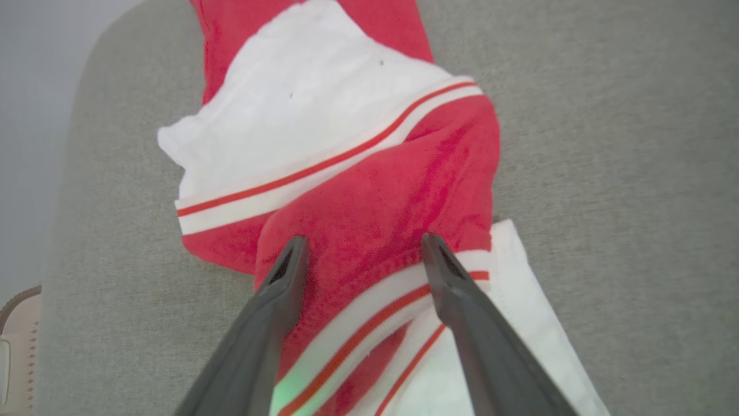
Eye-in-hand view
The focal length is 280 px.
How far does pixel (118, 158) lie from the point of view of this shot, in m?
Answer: Close to 0.201 m.
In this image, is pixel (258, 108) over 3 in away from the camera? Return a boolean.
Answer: true
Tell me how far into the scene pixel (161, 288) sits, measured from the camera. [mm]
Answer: Roughly 166 mm.
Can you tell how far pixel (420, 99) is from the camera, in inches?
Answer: The depth is 5.5 in.
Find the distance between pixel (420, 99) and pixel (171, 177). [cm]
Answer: roughly 16.6 cm
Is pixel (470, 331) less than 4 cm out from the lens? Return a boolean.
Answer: false
